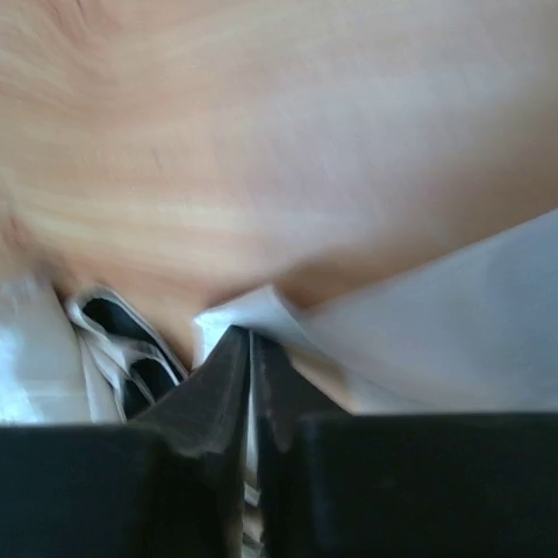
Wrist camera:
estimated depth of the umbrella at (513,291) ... 97 mm
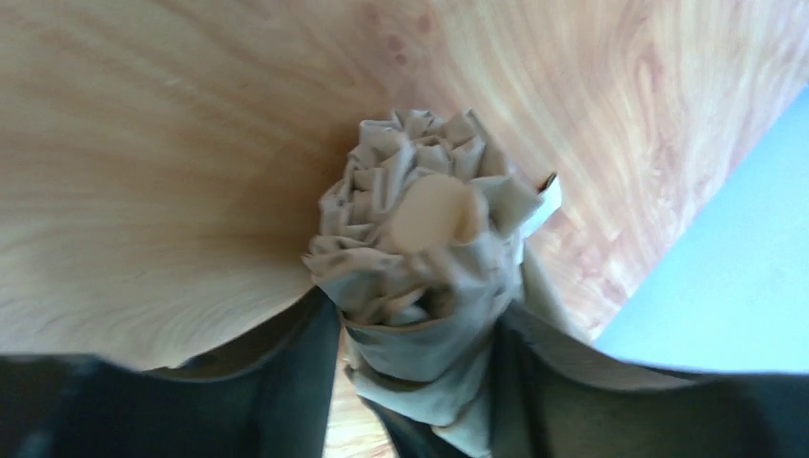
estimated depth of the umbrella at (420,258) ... 96 mm
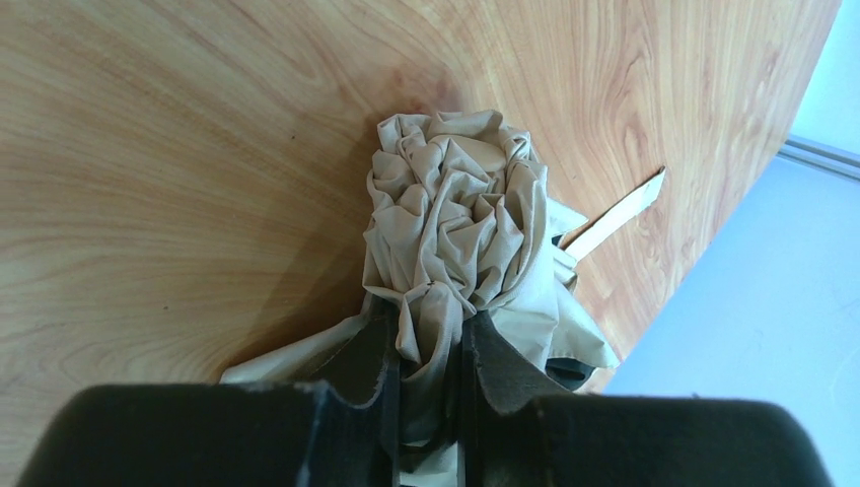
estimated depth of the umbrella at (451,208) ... 118 mm
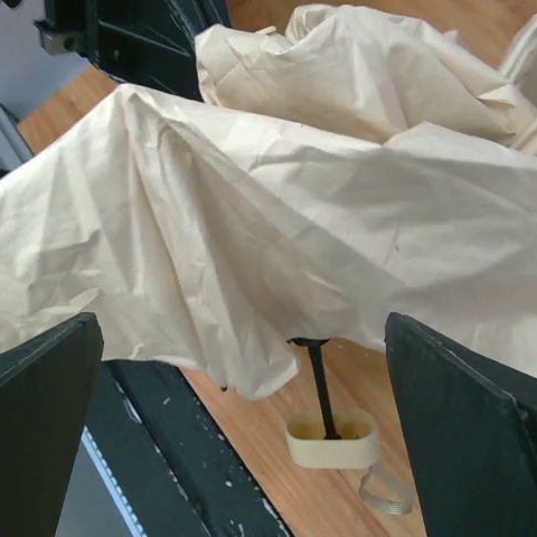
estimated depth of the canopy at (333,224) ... 163 mm
